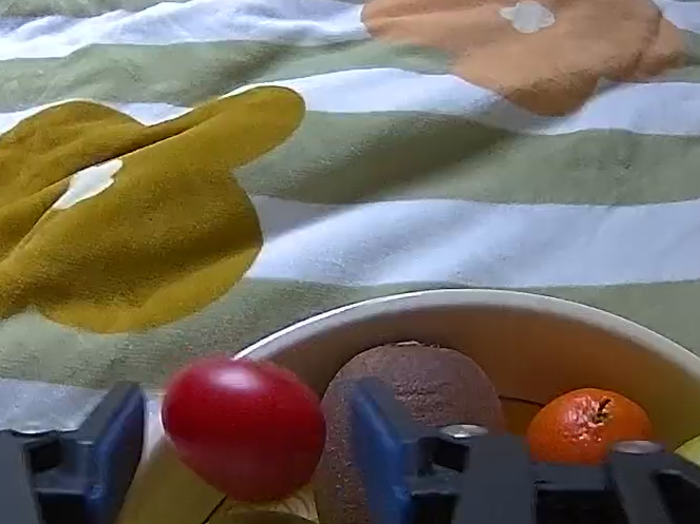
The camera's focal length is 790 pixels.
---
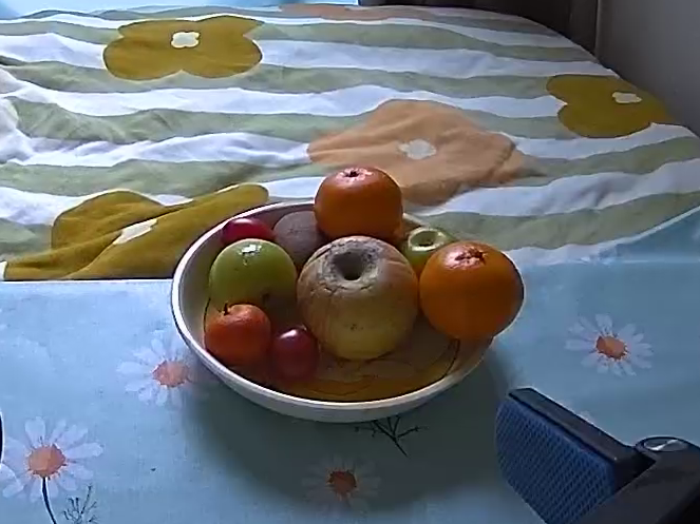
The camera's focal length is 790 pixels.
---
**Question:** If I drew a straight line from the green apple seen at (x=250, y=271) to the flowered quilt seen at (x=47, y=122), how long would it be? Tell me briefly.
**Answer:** 72.2 cm or so.

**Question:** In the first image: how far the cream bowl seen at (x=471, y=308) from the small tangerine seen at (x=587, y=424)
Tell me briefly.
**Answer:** About 4.5 cm.

